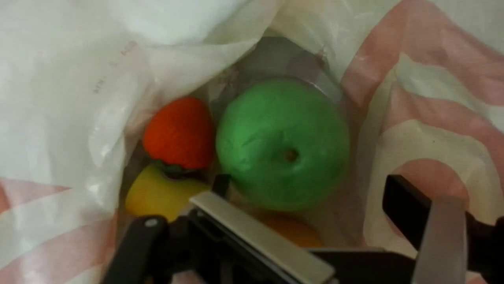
> If this photo were flipped top-to-bottom, on which side of centre would the plastic bag near (422,107) be: left or right?
right
> If the robot turns its camera a little to the right, does the plastic bag near (422,107) move toward the middle of the view?
yes
